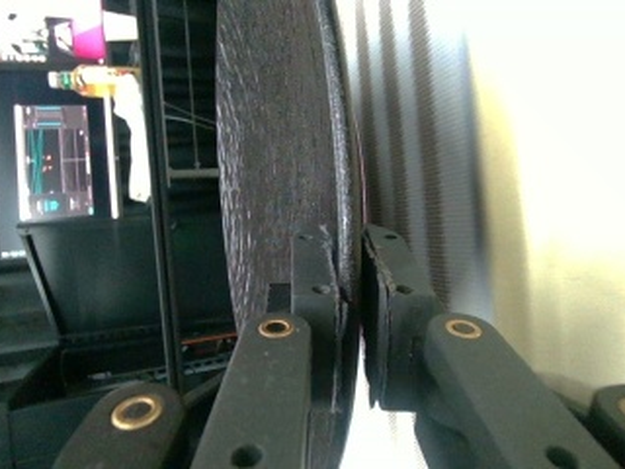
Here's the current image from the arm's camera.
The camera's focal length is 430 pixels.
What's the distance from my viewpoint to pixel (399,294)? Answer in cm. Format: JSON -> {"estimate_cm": 7.9}
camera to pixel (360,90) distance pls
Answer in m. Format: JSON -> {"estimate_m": 0.218}
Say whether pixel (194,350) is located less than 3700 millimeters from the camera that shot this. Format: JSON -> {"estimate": true}
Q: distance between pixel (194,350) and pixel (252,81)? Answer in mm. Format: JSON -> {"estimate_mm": 1498}
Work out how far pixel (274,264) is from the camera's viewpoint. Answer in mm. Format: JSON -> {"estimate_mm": 203}
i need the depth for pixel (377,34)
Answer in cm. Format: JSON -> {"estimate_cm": 19.9}
